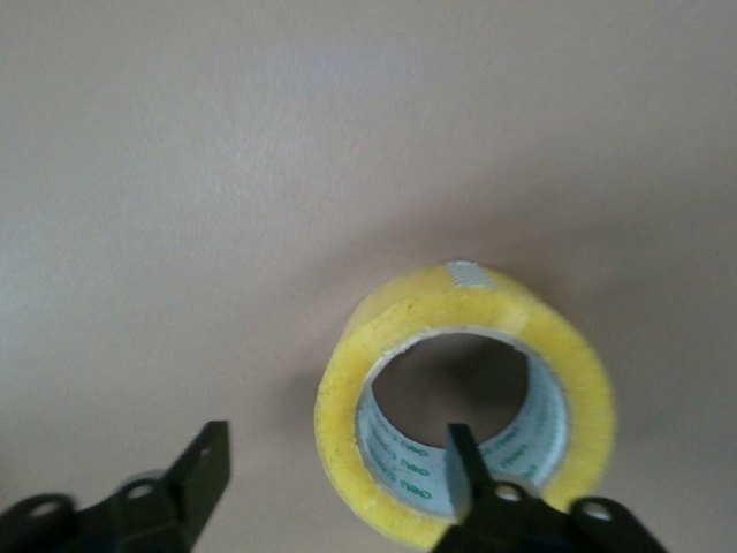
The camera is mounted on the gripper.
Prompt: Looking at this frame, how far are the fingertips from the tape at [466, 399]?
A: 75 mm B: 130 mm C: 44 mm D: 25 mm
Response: A

